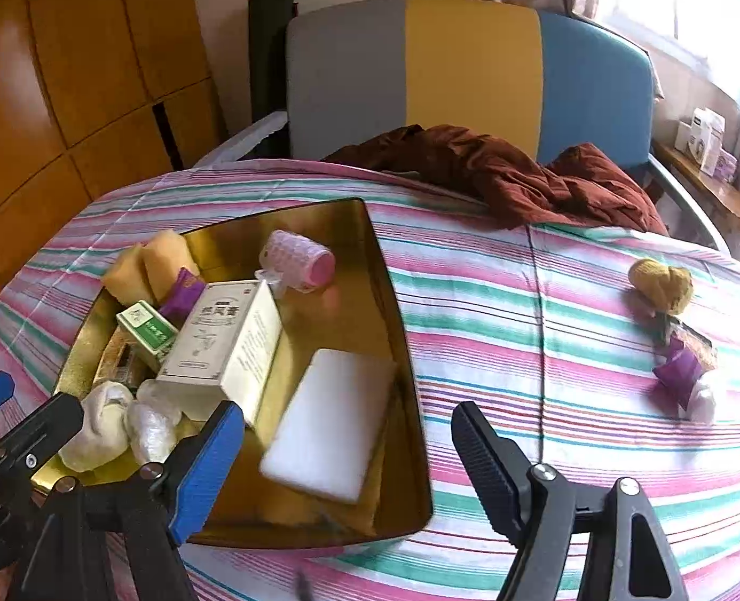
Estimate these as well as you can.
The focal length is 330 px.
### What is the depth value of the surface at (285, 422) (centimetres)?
18.0

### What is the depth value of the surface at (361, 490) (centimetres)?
15.1

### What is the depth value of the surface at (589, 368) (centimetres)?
22.2

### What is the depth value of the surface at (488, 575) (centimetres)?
12.7

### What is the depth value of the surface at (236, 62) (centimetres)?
103.9

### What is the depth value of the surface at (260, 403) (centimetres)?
21.3

